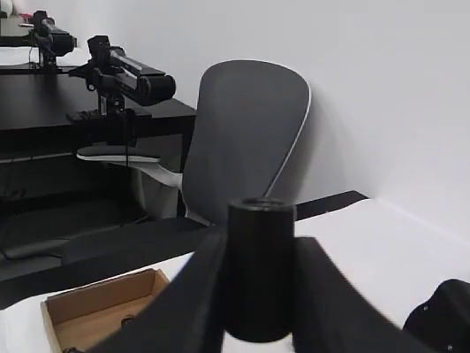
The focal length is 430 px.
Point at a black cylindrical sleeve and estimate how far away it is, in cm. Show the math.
Position in the image: (261, 280)
Endpoints: (256, 342), (262, 199)
Apparent size = √((262 - 256)² + (342 - 199)²) = 143 px
Physical size ≈ 3.3 cm
Depth = focal length · physical size / apparent size = 430 · 3.3 / 143 = 9.9 cm
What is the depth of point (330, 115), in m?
1.114
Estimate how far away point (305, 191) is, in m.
1.233
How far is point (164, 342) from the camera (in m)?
0.068
